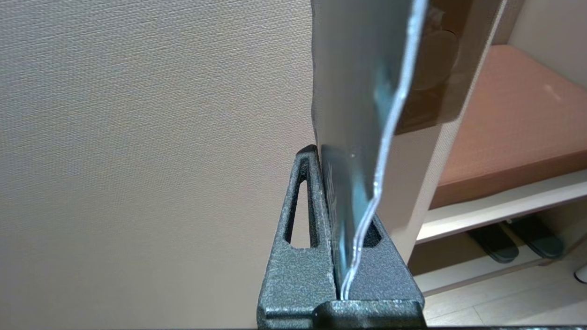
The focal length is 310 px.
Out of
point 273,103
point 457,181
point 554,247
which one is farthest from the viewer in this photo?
point 554,247

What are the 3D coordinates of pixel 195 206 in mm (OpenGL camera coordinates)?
(-73, -31, -225)

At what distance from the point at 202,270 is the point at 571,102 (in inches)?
35.16

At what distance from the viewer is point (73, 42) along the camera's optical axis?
13.3 centimetres

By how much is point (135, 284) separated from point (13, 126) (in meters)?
0.174

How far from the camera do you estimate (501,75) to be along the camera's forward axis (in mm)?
816

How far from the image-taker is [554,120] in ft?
2.234

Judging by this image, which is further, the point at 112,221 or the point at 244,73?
the point at 112,221

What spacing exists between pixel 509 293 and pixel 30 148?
1200 millimetres

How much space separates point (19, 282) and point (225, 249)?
15.3 cm

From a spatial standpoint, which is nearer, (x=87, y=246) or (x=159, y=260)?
(x=87, y=246)

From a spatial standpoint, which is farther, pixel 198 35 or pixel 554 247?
pixel 554 247

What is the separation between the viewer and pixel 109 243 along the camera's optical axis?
226 mm

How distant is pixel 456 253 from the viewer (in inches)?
38.01

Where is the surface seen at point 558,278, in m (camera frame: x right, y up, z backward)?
(0.840, -0.359, -0.955)

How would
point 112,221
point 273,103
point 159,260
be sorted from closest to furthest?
point 273,103
point 112,221
point 159,260

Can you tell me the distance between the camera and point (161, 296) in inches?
11.65

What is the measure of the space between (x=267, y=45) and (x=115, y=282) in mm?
238

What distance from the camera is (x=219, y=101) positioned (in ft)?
0.570

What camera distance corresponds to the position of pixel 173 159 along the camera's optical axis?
191 mm

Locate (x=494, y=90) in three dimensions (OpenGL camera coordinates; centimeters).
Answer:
(51.1, 18.9, -77.3)

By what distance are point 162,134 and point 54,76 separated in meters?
0.056

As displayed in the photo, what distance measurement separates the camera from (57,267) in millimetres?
227
